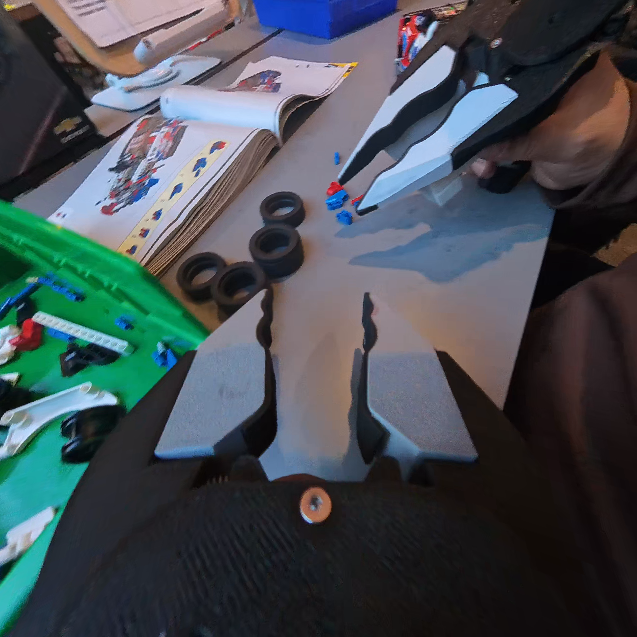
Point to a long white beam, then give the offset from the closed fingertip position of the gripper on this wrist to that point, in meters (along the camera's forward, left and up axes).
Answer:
(82,332), offset (0.056, 0.183, -0.026)

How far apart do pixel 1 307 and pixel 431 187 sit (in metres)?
0.373

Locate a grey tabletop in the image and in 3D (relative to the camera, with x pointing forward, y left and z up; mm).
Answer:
[431, 310], at (192, -81, 6)

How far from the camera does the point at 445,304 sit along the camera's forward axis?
19.3cm

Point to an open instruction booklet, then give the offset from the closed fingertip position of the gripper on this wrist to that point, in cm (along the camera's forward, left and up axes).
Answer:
[179,179], offset (12.0, 14.1, 12.7)

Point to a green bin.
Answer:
[86, 262]

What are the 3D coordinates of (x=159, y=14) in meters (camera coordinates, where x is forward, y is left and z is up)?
(0.403, 0.239, 0.458)

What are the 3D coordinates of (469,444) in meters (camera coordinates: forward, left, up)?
(0.064, -0.036, -0.030)

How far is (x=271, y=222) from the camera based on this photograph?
24.8cm

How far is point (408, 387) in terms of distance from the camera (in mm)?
79

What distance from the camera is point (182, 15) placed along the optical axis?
424 mm

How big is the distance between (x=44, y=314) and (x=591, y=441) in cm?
38.4

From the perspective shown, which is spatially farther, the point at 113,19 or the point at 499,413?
the point at 113,19

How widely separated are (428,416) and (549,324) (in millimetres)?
183

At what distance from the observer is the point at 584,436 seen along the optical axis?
142 mm

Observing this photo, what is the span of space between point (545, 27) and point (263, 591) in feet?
0.819

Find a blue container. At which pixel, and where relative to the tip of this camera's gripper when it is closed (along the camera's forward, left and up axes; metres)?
(324, 14), offset (0.340, -0.011, 0.545)

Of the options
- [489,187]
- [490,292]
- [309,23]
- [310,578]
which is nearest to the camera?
[310,578]

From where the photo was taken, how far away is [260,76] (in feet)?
1.531

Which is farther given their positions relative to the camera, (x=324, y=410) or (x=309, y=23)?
(x=309, y=23)

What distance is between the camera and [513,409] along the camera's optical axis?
175 mm

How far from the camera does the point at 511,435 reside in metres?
0.066
